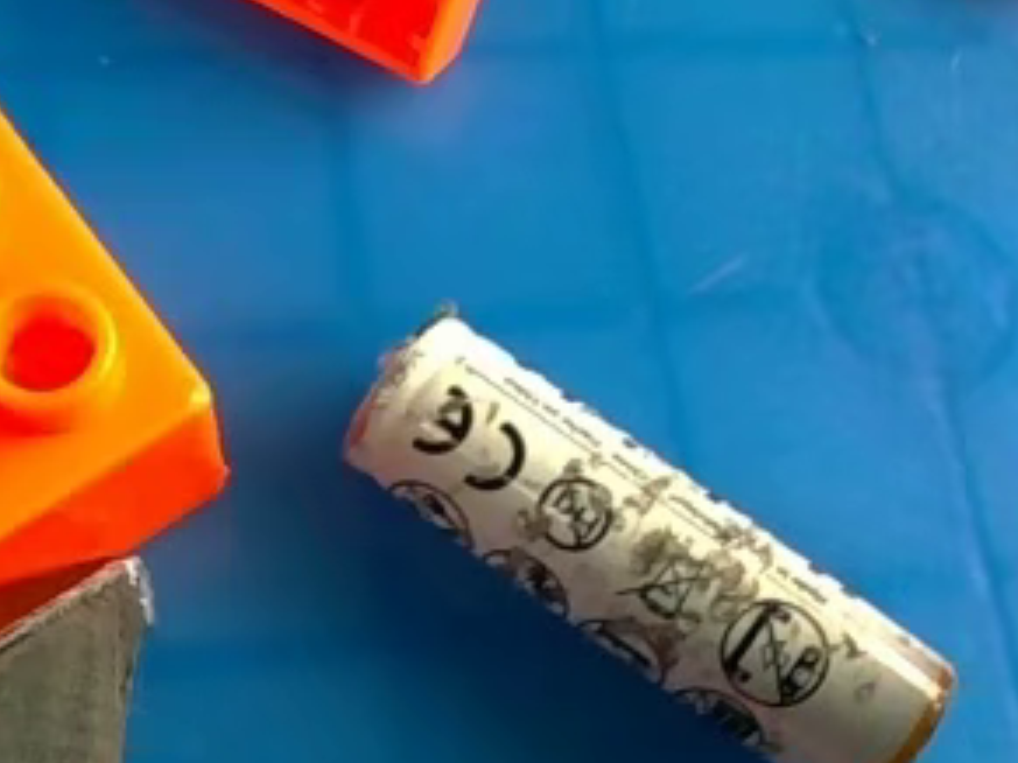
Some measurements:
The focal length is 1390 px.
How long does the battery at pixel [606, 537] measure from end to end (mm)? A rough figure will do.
The span of the battery at pixel [606, 537] along its longest direction is 49 mm.
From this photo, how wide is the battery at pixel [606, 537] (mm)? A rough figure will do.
Width-wise, the battery at pixel [606, 537] comes in at 14 mm.
